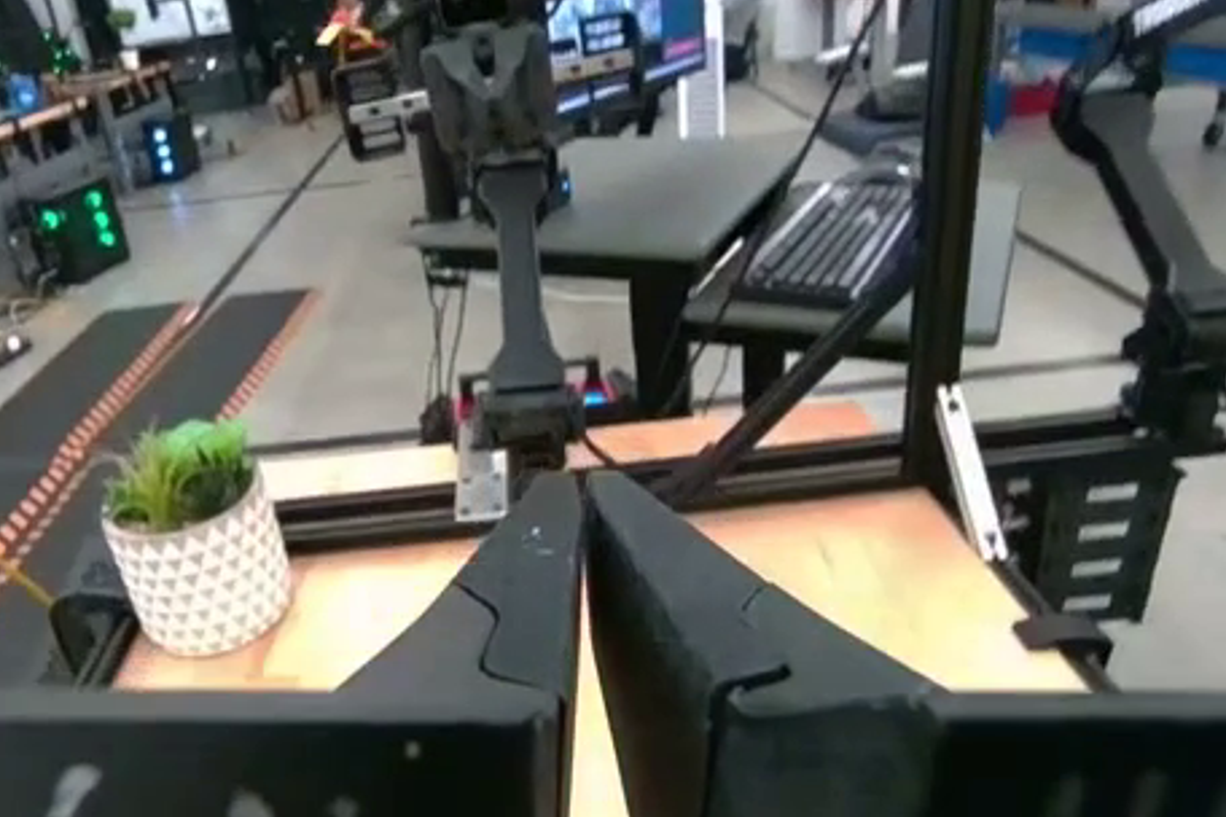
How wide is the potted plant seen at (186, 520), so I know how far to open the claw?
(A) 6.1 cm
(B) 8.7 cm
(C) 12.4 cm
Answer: (C)
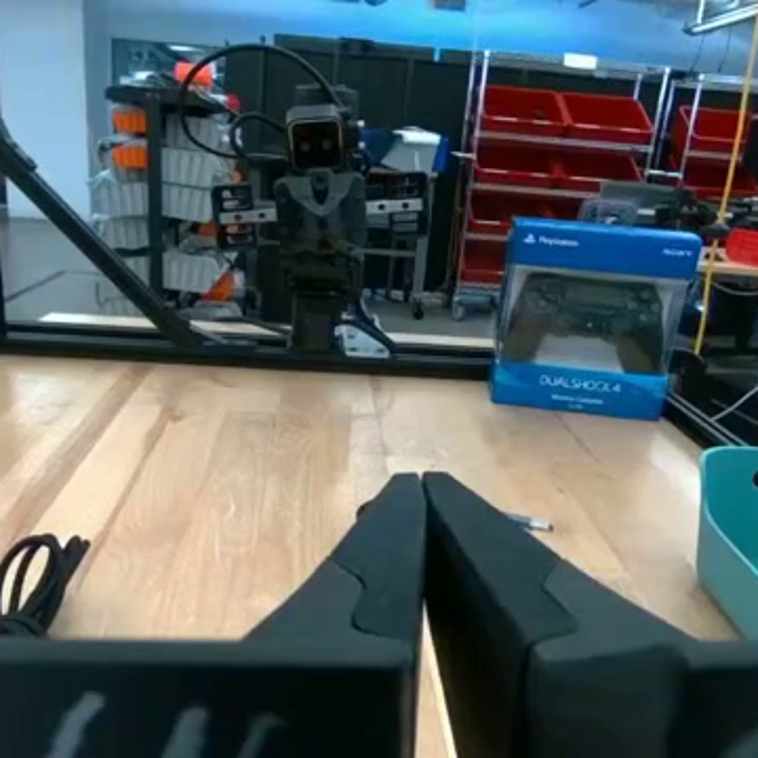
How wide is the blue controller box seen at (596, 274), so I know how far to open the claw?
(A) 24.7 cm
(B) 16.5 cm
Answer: (B)
